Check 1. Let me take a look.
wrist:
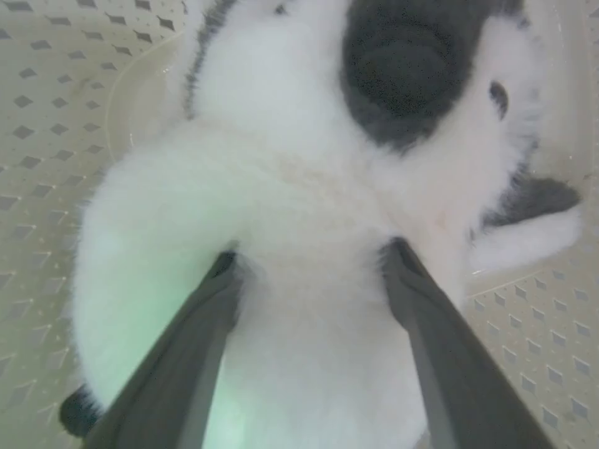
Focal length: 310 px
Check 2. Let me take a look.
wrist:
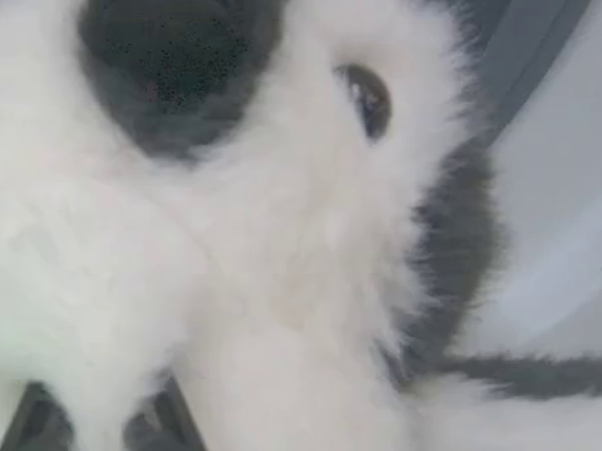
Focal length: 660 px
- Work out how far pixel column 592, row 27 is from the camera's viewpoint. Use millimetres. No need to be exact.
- 233 mm
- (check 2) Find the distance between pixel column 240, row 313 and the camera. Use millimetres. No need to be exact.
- 92 mm
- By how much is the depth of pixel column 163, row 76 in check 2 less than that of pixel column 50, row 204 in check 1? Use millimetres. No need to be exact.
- 46 mm
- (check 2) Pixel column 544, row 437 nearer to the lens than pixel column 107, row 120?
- no
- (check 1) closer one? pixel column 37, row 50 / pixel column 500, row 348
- pixel column 37, row 50
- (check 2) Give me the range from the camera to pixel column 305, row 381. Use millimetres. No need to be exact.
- 94 mm
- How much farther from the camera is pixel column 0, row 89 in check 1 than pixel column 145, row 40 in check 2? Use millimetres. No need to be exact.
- 22 mm
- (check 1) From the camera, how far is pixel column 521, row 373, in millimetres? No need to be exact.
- 136 mm
